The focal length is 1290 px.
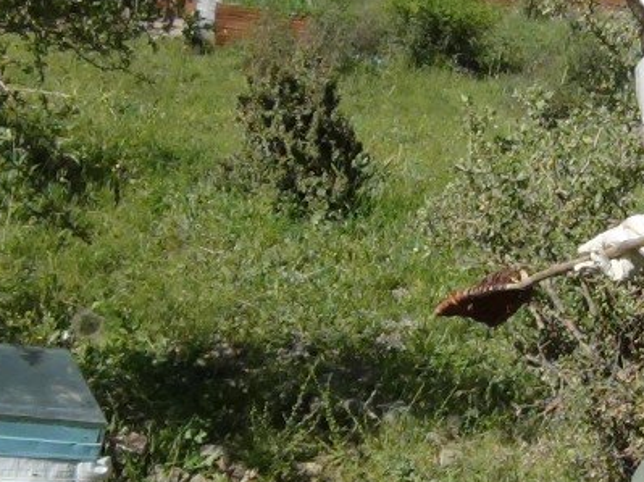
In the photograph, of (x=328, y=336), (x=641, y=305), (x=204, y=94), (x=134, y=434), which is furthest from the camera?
(x=204, y=94)

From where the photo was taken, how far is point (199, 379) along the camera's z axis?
4.63 meters

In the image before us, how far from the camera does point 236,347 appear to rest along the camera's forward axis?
491 cm

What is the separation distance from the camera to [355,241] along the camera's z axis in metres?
6.43

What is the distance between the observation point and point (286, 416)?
4.35 m

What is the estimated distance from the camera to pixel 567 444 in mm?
3757

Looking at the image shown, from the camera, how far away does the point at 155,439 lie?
4.15 meters

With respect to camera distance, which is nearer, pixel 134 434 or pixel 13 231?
pixel 134 434

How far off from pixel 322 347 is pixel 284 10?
469 inches

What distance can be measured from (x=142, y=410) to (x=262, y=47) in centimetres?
814

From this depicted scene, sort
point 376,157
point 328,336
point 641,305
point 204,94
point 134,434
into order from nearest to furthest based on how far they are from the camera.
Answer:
1. point 641,305
2. point 134,434
3. point 328,336
4. point 376,157
5. point 204,94

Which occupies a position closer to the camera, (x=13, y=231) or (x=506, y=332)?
(x=506, y=332)

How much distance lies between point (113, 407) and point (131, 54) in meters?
1.13

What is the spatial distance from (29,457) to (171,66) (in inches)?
361

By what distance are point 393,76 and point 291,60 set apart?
3.16m

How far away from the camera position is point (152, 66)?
11510mm

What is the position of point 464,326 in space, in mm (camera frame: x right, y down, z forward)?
(575, 346, 5192)

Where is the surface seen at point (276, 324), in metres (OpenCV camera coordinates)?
(-0.17, 0.33, 5.08)

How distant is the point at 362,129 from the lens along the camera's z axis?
387 inches

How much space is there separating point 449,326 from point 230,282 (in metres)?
0.98

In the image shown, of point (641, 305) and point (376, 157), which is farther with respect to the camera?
point (376, 157)

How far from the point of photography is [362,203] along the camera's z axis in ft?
23.3

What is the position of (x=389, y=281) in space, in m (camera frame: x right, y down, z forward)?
(0.31, 0.18, 5.79)
